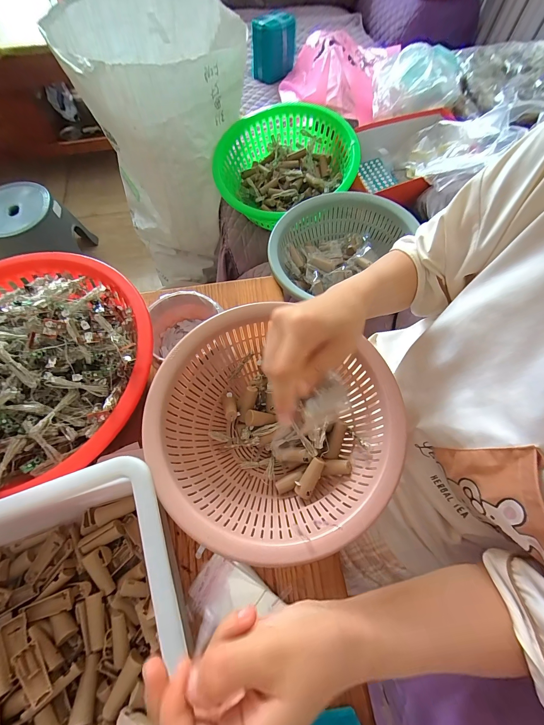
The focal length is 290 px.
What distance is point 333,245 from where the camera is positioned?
62.0 cm

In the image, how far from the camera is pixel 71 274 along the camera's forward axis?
1.379 feet

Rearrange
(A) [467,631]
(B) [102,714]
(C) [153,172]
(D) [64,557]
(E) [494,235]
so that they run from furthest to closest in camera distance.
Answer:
(C) [153,172] → (D) [64,557] → (B) [102,714] → (E) [494,235] → (A) [467,631]

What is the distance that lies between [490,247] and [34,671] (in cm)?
57.9

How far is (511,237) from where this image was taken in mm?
238

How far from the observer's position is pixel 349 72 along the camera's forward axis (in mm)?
783

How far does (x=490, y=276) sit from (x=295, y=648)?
31.0 centimetres

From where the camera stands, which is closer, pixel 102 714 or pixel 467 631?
pixel 467 631

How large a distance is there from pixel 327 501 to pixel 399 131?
845mm

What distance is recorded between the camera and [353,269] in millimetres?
598

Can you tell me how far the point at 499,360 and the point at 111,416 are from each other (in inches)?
15.11

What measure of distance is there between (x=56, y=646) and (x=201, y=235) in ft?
2.906

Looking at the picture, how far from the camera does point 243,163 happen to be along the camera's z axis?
763mm

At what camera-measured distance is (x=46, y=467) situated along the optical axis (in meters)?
0.319

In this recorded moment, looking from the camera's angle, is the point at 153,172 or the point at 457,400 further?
the point at 153,172

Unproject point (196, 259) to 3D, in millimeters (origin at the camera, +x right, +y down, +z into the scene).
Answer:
(-258, -350, 980)

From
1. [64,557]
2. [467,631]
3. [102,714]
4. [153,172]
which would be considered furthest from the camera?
[153,172]

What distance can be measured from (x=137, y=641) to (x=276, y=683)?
24.7 cm

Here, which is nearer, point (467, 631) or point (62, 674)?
point (467, 631)

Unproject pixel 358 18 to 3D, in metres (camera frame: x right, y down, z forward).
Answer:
(0.332, -1.312, 1.097)

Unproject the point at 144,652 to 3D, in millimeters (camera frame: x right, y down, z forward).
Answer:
(-132, 299, 296)

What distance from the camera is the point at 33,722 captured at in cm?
27.2

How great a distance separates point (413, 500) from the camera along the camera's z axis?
36.1 cm
